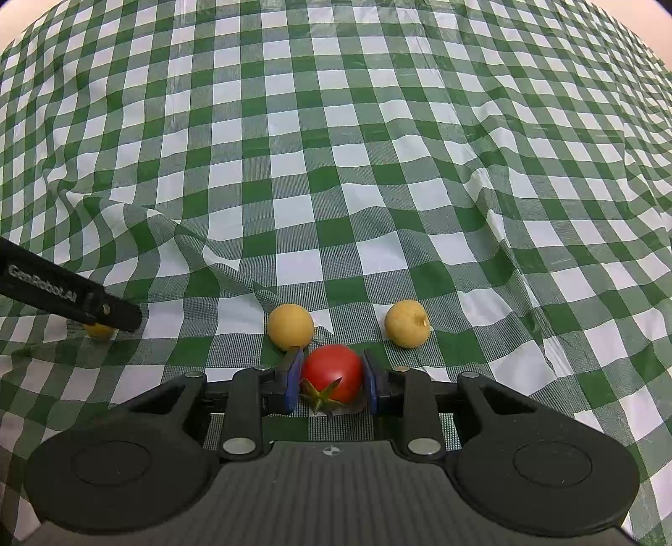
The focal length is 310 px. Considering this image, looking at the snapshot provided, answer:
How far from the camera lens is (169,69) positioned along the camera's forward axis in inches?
11.12

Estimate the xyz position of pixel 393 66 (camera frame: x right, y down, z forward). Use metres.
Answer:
(0.071, -0.256, 0.308)

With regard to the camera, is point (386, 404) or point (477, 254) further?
point (477, 254)

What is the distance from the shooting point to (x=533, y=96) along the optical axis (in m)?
0.295

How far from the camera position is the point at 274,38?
0.298 meters

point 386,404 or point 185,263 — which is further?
point 185,263

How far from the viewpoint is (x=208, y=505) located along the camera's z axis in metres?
0.038

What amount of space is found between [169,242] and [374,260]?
16.5cm

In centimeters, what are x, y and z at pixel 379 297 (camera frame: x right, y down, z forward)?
(3.0, 1.1, 20.5)

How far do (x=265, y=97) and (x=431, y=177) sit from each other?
0.199 metres

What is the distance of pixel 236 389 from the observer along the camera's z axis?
81 millimetres

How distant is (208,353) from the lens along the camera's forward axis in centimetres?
17.5

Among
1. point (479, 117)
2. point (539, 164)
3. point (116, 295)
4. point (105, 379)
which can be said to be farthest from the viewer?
point (479, 117)

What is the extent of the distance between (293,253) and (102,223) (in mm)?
206

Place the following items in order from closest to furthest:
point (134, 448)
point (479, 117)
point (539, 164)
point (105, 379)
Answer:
point (134, 448) → point (105, 379) → point (539, 164) → point (479, 117)

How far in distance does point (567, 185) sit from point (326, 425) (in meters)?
0.324

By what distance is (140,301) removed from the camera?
208 millimetres

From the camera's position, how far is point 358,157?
0.908ft

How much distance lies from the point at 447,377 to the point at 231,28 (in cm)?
44.2

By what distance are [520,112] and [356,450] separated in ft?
1.303

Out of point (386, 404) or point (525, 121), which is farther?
point (525, 121)

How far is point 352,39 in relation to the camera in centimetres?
30.6

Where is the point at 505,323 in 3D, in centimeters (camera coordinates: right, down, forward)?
(10.8, 2.7, 17.5)
